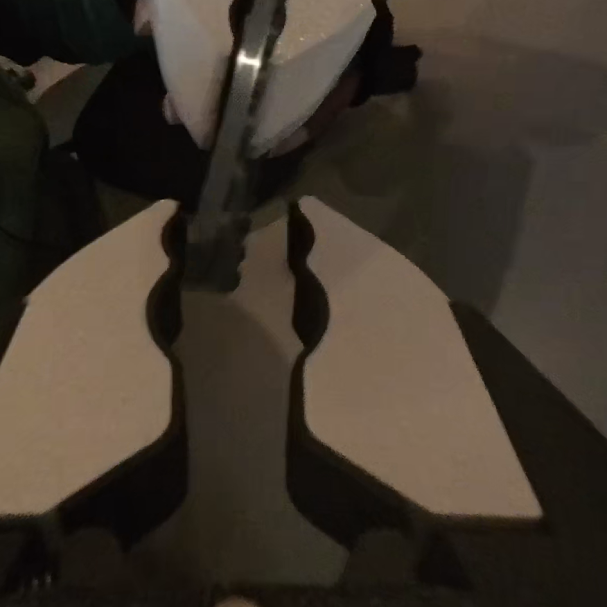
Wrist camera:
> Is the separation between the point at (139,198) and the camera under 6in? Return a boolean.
false
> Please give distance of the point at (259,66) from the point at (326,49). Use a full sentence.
The actual distance between the point at (259,66) and the point at (326,49) is close to 1.0in.
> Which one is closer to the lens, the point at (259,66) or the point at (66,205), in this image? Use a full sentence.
Of the two, the point at (259,66) and the point at (66,205), the one nearest the camera is the point at (259,66).
